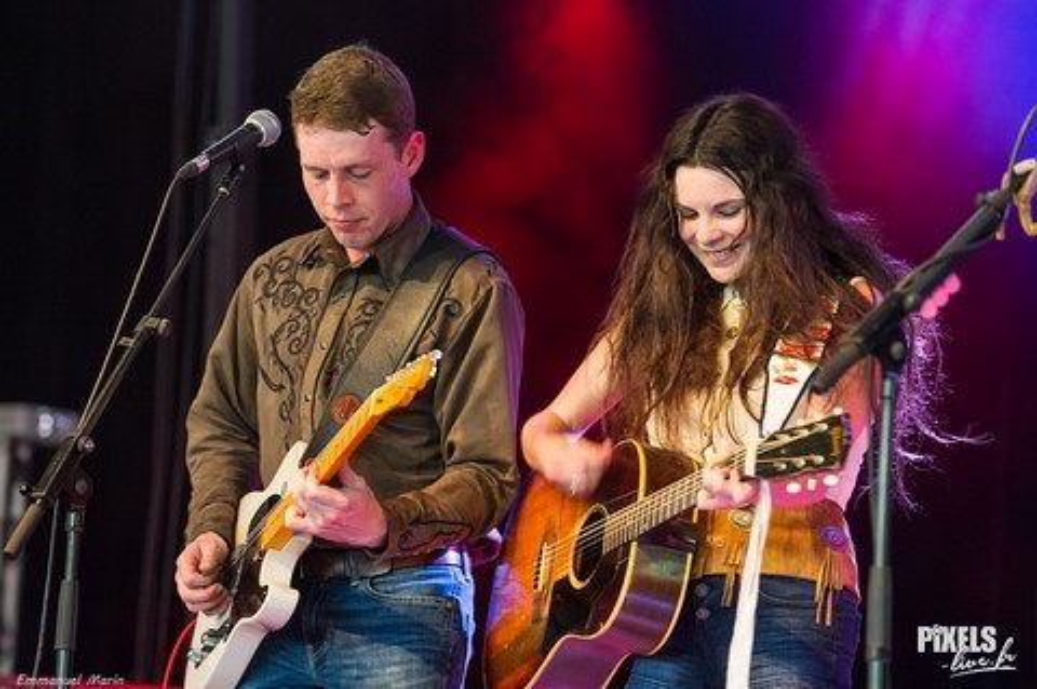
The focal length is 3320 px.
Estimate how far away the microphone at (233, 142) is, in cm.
765.2
